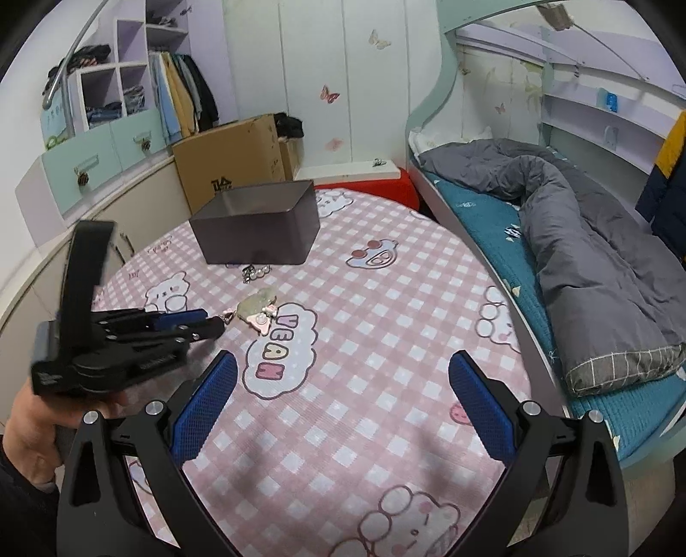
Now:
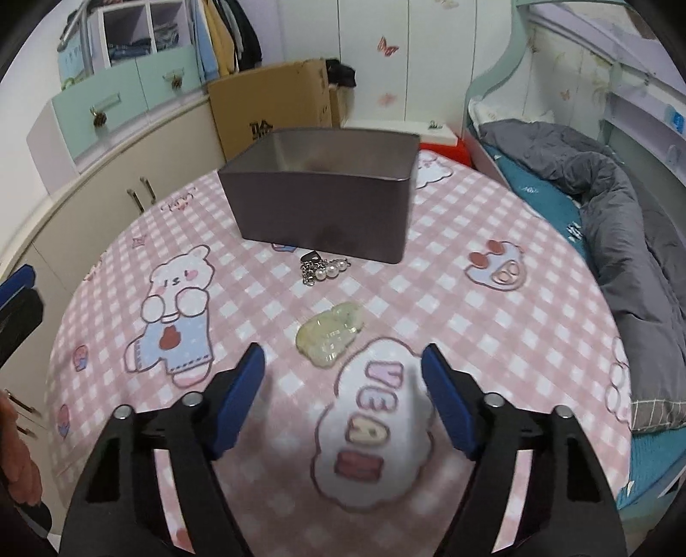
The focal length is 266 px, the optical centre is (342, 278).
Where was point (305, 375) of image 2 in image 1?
[242, 328]
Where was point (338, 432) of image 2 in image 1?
[258, 353]
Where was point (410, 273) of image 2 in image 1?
[308, 268]
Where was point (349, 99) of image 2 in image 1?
[299, 149]
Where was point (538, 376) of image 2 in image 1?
[398, 315]
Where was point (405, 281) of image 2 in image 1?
[304, 273]
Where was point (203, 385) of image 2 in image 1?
hidden
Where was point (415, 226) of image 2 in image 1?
[317, 241]
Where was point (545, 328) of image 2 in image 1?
[408, 287]
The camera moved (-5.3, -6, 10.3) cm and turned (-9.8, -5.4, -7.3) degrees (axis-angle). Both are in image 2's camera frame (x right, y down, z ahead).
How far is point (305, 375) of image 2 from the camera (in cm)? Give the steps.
Match in image 1: (242, 328)
Lens distortion: small
With the camera's turn undone = (242, 328) rotated by (9.8, 5.4, 7.3) degrees = (268, 270)
Shift in y = 270 − 375 = -105 px
Pixels from centre = 270 − 278 = -8 px
Depth = (focal length × move down − pixels from centre × move ahead) ÷ shift = (266 × (-6) − (-8) × 10.3) ÷ (-105) = (-1596 − (-82.4)) ÷ (-105) = -1513.6 ÷ (-105) = 14.4 cm
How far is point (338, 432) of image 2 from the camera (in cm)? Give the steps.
Match in image 1: (258, 353)
Lens distortion: too large to triangulate
Depth ≈ 11.8 cm
